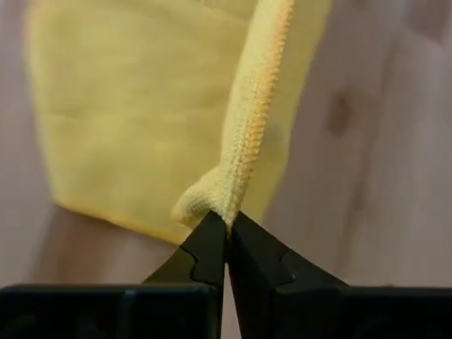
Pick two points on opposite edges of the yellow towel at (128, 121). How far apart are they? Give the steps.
True span ≈ 17.0 cm
Edges: (38, 121), (292, 121)
Apparent span = 292 − 38 = 254 px
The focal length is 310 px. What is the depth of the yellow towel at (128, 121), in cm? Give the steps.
Depth = focal length × true span ÷ apparent span = 310 × 17.0 ÷ 254 = 20.7 cm
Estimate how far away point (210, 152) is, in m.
0.206
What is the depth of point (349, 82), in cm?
23.4
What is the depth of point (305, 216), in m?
0.212
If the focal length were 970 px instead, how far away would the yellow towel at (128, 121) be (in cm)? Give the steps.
Depth = focal length × true span ÷ apparent span = 970 × 17.0 ÷ 254 = 64.9 cm
